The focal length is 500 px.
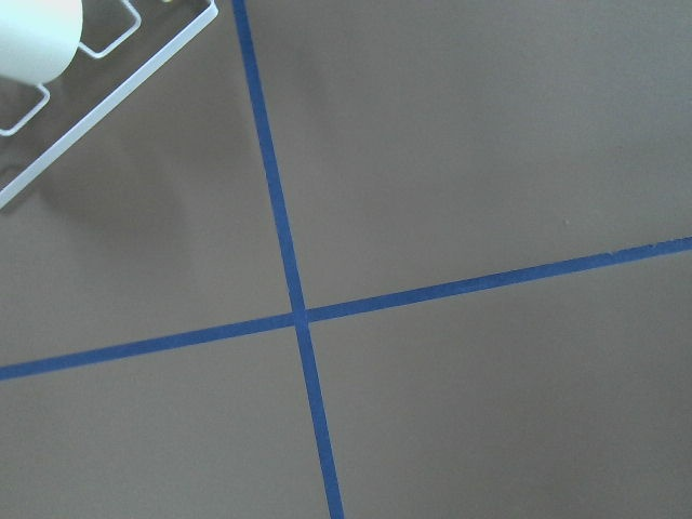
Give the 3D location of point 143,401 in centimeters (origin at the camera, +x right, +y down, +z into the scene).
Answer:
(-14.6, 10.0, 36.2)

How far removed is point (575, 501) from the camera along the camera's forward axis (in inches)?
14.32

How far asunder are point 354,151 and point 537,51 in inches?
6.22

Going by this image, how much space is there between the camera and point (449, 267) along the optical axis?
1.211 feet

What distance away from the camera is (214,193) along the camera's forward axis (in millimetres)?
369

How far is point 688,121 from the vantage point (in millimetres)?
376

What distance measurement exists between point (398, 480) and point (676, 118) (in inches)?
13.36

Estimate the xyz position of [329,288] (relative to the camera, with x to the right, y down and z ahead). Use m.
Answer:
(-0.013, 0.019, 0.367)

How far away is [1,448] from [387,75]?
390 millimetres

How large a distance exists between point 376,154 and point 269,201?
8.6 centimetres

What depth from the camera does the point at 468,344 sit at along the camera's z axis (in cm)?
36.7

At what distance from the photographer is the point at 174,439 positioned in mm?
361

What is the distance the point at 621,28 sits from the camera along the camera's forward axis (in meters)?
0.379

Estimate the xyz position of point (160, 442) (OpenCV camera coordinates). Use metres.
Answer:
(-0.134, 0.130, 0.361)

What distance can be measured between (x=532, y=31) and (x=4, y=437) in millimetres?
488

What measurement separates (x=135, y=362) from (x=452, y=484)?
24.5cm

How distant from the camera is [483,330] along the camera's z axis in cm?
36.8

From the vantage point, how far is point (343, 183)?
371mm
